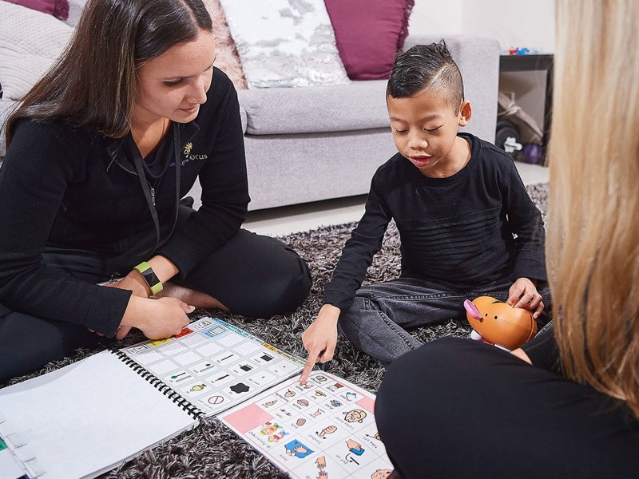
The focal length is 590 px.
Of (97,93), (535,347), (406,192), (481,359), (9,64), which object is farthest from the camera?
(9,64)

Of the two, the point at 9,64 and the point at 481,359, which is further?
the point at 9,64

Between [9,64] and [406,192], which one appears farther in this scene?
[9,64]

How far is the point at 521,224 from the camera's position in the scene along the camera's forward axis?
1.10 m

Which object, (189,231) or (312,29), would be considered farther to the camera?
(312,29)

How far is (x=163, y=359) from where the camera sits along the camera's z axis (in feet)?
3.28

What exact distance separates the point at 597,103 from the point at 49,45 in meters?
1.71

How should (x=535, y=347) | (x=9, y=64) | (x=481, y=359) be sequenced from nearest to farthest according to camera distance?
(x=481, y=359), (x=535, y=347), (x=9, y=64)

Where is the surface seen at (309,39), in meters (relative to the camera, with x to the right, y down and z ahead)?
(-0.04, -0.78, 2.29)

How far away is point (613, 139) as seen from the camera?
17.0 inches

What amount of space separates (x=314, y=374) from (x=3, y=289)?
0.52 metres

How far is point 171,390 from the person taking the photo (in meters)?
0.90

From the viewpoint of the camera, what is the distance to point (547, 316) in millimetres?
1049

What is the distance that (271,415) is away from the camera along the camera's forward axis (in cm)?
84

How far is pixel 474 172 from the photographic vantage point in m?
1.05

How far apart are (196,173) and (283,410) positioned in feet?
1.75

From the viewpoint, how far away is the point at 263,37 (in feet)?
7.17

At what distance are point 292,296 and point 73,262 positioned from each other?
0.43 m

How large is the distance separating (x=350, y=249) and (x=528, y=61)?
7.08ft

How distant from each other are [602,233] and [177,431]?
0.61 m

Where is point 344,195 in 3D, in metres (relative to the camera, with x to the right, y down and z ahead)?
(0.09, -0.16, 2.12)

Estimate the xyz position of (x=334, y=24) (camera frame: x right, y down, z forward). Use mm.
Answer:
(60, -868, 2375)

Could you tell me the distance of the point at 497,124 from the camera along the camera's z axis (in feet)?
9.30
